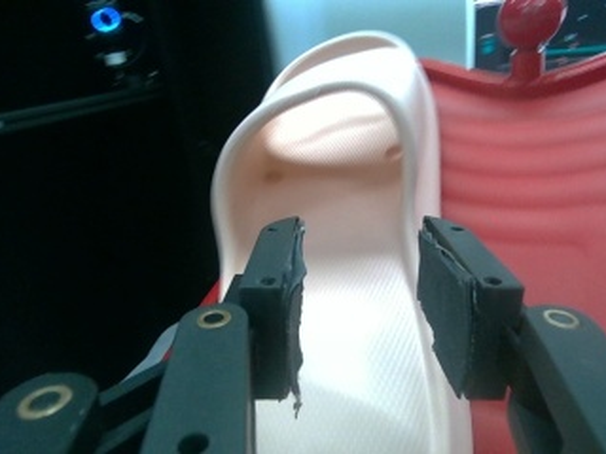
Q: Let me know the depth of the spot at pixel (78, 169). Measure in inches.
A: approx. 42.3 inches
Q: camera to the spot at pixel (360, 233) distance pls
Measure in inches.
A: approx. 7.0 inches
Q: Q: distance between the spot at pixel (82, 91) and the spot at pixel (360, 233) in inches?
A: approx. 44.7 inches
Q: How much is the distance from the spot at pixel (262, 34) to the spot at pixel (201, 27) in inches?
A: approx. 7.6 inches
Q: The spot at pixel (523, 256) from the spot at pixel (146, 103), distance in inches?
A: approx. 49.3 inches
Q: Quick one: depth of the spot at pixel (262, 34) in inches?
A: approx. 48.5 inches
Q: What is the distance between the camera and the spot at pixel (201, 27) in inches?
A: approx. 49.9 inches
Q: Distance from camera to the spot at pixel (146, 103): does it exceed 100 inches? (Y/N)
A: N
